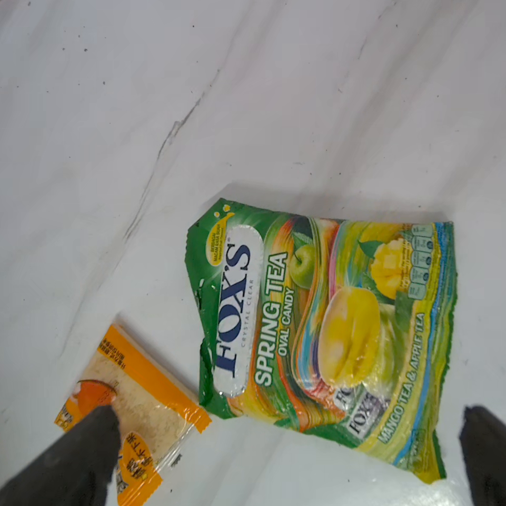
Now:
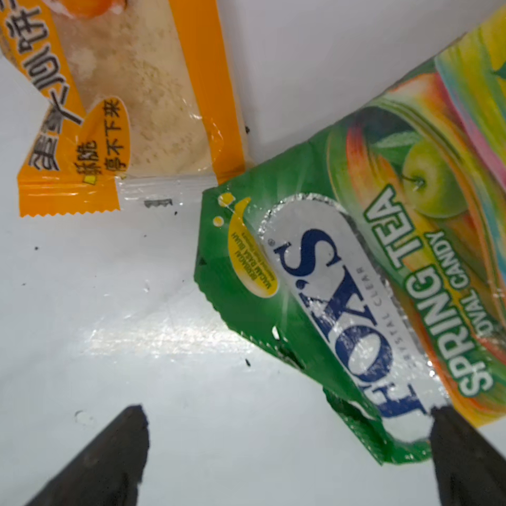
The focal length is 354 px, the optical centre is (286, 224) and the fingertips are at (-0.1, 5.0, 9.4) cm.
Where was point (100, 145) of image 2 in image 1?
[135, 457]
